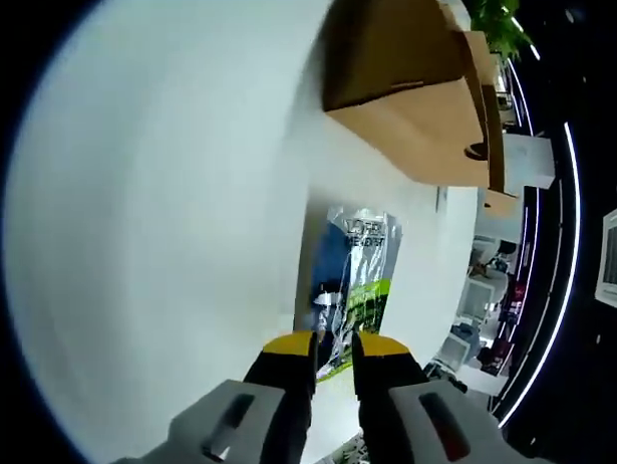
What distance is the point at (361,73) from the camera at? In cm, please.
I'd estimate 10.7 cm.
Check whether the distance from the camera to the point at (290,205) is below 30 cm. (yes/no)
yes
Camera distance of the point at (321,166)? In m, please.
That's 0.140 m.
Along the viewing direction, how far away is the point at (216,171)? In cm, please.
9.8 cm, roughly.
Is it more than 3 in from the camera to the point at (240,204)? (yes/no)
yes
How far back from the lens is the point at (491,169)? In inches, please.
Approximately 10.1 in.
